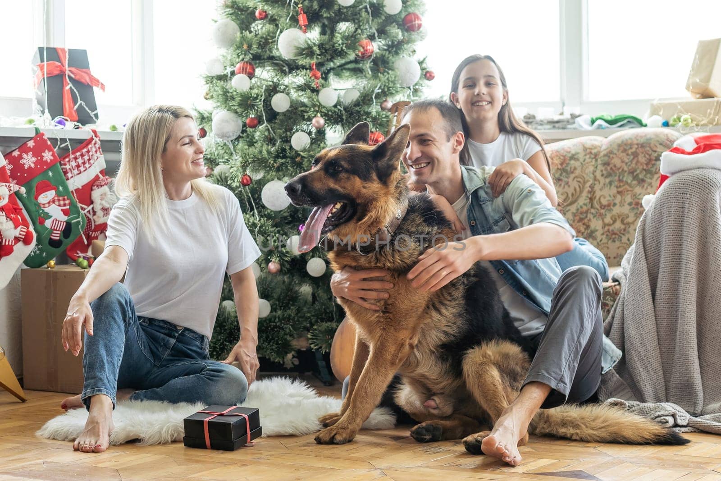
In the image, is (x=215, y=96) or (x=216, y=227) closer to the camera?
(x=216, y=227)

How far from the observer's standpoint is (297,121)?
11.1ft

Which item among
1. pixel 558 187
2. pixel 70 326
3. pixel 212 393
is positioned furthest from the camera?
pixel 558 187

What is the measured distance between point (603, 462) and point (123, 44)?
4.10 meters

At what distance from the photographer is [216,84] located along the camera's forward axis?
346 centimetres

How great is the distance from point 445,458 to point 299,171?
1.84m

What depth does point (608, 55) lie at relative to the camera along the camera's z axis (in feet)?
15.0

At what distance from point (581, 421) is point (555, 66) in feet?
10.8

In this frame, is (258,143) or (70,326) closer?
(70,326)

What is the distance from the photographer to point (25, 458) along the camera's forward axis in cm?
189

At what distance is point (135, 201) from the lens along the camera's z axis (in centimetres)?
240

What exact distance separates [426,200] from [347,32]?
4.99ft

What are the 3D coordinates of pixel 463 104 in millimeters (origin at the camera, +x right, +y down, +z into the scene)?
(478, -632, 2980)

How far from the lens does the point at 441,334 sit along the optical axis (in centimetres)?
203

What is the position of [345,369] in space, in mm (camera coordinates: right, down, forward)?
(-72, 611, 3033)

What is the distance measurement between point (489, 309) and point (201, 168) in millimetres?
1208

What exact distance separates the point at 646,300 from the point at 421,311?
0.98 m

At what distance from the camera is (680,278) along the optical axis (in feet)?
7.79

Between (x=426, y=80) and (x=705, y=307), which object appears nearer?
(x=705, y=307)

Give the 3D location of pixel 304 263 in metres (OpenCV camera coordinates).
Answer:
(-0.30, 0.13, 3.44)

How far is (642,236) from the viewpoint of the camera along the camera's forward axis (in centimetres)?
251

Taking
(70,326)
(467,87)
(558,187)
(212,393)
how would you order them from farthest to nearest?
(558,187), (467,87), (212,393), (70,326)

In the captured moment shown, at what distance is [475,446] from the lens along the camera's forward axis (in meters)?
1.86
